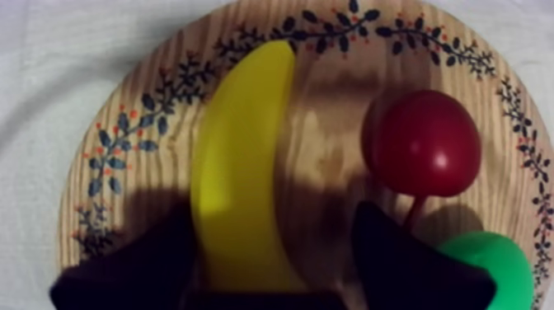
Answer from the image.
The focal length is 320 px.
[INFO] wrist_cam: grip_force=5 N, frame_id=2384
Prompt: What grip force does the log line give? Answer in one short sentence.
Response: The grip force is 5 N.

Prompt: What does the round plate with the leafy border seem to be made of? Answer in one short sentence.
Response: It seems to be made of wood.

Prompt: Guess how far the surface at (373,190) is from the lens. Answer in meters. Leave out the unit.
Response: 0.15

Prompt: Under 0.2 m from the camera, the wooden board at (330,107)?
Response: yes

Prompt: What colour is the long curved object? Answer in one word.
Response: Yellow

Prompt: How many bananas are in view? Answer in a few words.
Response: Just one banana.

